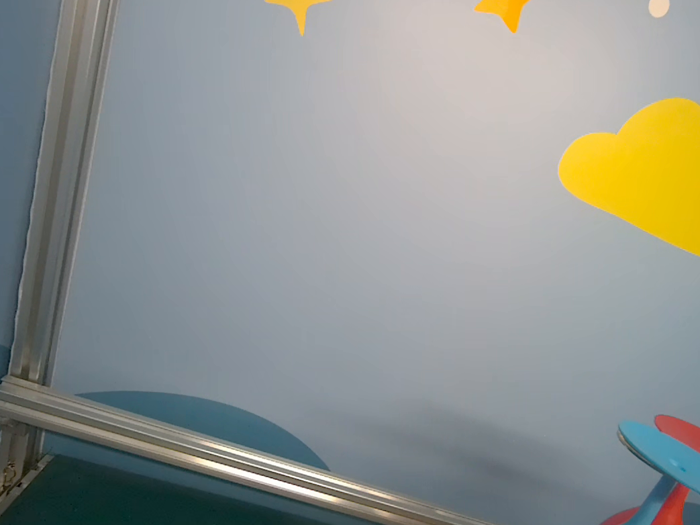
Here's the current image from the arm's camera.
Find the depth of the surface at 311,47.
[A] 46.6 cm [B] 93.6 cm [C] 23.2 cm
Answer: A
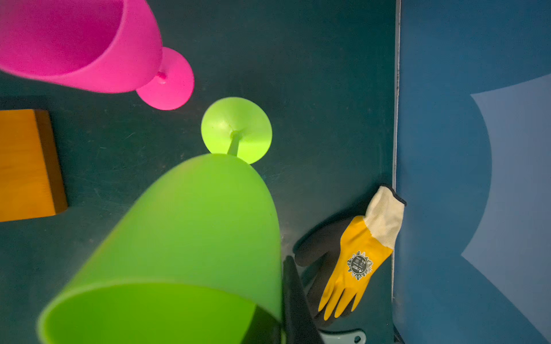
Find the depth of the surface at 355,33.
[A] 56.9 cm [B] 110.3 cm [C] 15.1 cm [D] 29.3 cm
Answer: D
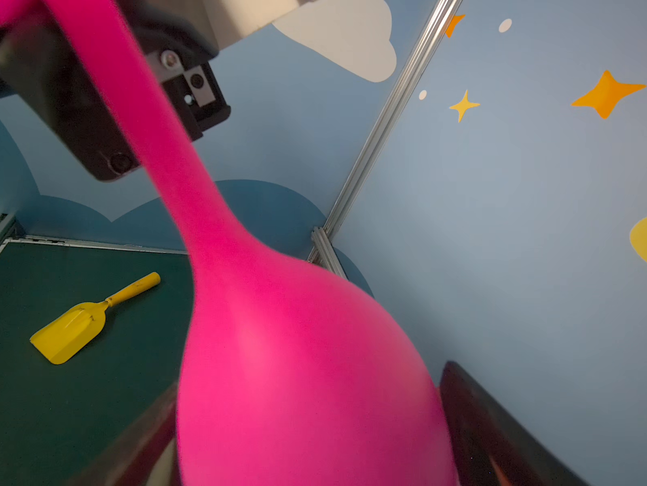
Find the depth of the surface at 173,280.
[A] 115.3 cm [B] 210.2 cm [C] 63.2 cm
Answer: C
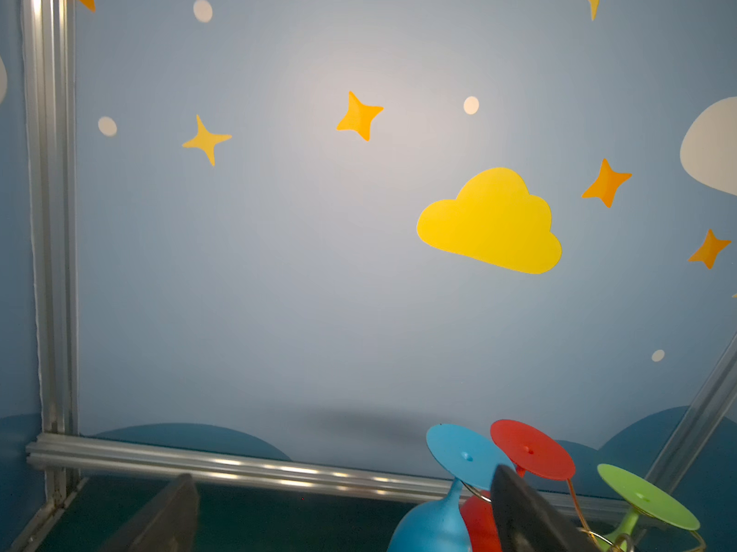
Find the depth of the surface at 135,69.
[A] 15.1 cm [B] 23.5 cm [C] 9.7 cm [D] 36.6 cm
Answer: D
